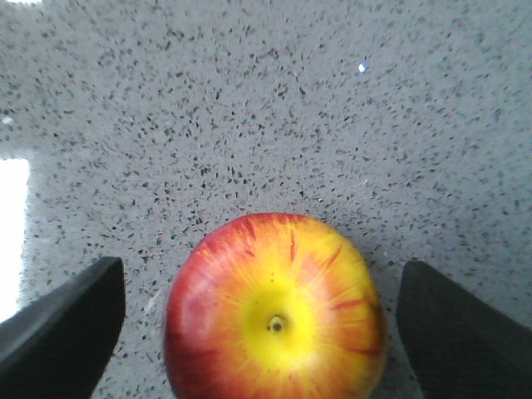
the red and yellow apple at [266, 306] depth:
11.6 centimeters
